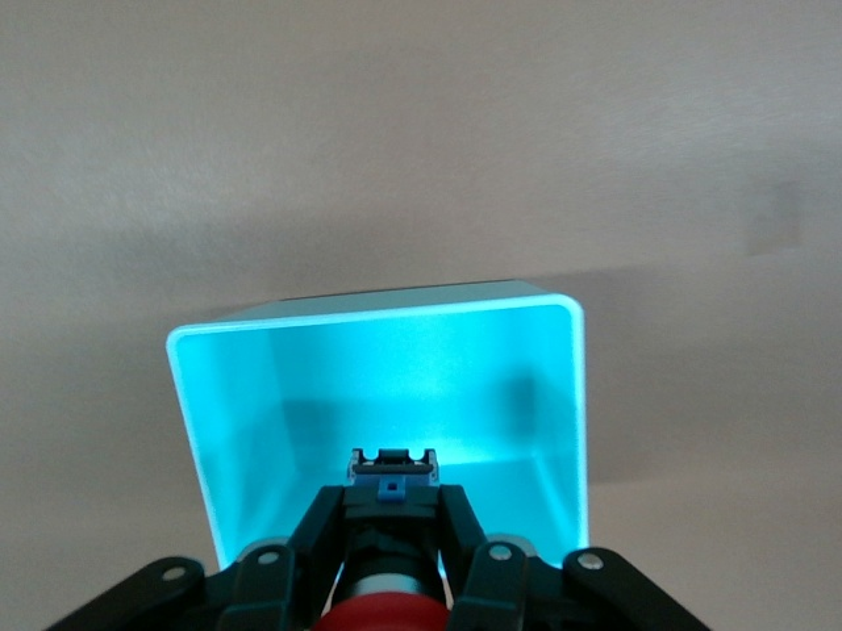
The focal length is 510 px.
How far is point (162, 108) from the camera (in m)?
0.223
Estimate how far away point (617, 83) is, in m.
0.211
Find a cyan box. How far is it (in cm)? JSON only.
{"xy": [466, 371], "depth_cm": 24.5}
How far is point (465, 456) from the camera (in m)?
0.257
